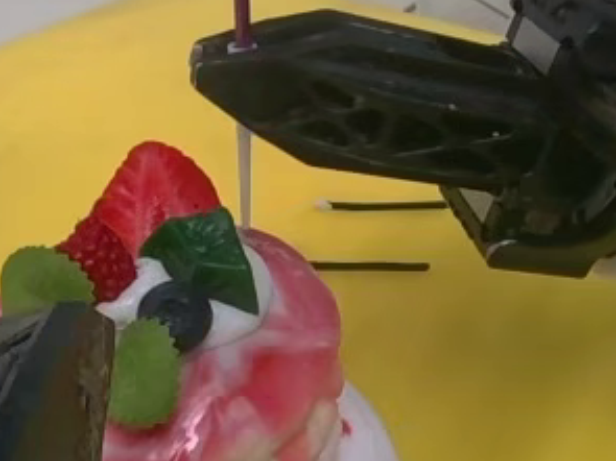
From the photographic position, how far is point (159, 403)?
0.158 meters

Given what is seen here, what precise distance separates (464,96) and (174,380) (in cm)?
8.2

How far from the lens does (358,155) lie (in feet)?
0.578

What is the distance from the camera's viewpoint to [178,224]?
0.172 meters

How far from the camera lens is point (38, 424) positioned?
7.0 centimetres

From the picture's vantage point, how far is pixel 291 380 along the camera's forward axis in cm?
17.9

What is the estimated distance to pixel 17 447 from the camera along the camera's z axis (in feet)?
0.214

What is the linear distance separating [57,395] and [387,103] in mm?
108

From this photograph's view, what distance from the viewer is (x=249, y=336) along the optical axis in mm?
178

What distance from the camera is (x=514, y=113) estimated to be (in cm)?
17.2

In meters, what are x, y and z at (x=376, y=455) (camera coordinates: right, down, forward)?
(0.019, 0.063, 0.227)

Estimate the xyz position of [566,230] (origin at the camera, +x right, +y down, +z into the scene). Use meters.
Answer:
(0.058, 0.000, 0.184)

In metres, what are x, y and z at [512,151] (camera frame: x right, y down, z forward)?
(0.043, -0.016, 0.175)

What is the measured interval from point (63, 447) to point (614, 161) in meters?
0.119

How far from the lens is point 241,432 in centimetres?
17.0
